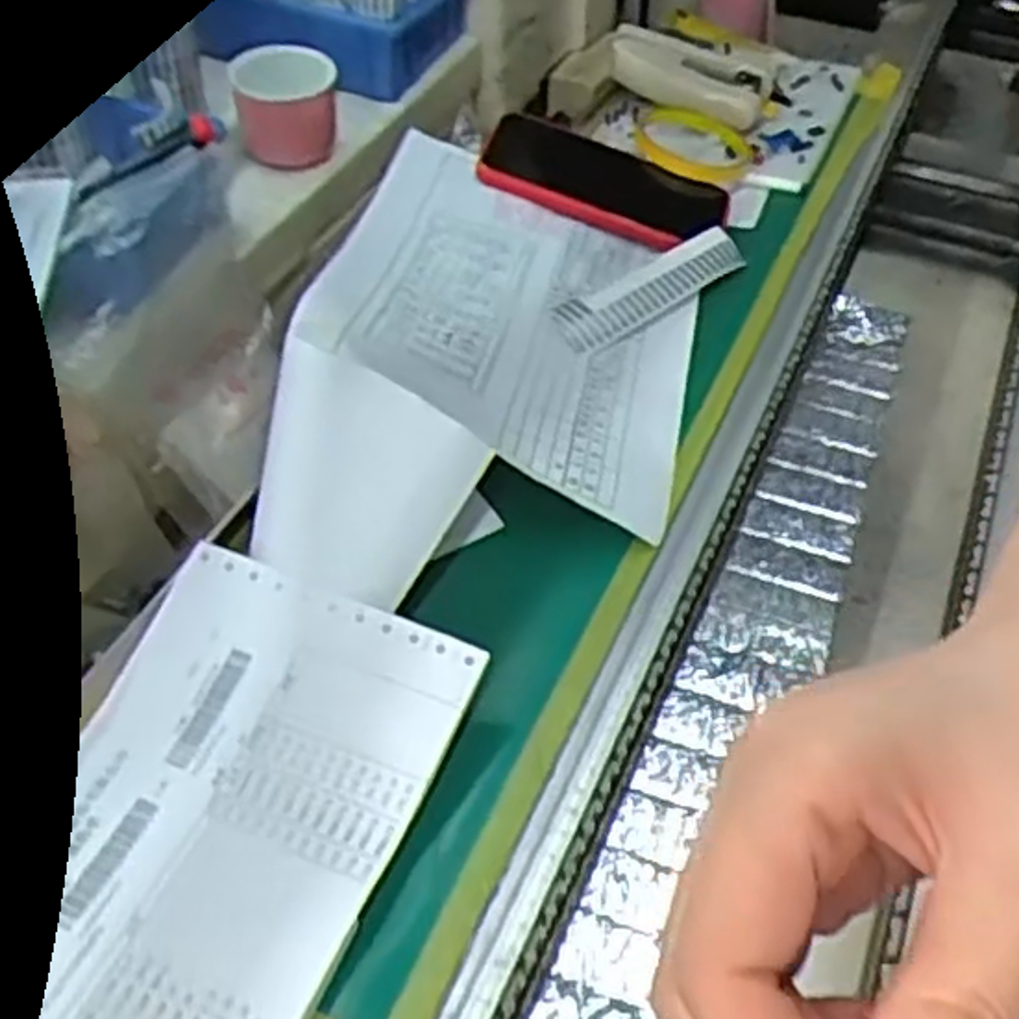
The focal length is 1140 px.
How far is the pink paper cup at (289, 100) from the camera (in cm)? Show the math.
Opposite edges: (286, 44), (286, 171)
True size ≈ 7.9 cm
Size in pixels = 171 - 44 = 127 px
Depth = focal length × true size / size in pixels = 1140 × 7.9 / 127 = 70.9 cm
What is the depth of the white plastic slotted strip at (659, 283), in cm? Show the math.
Opposite edges: (562, 335), (738, 249)
True size ≈ 11.7 cm
Size in pixels = √((738 - 562)² + (335 - 249)²) = 196 px
Depth = focal length × true size / size in pixels = 1140 × 11.7 / 196 = 68.1 cm
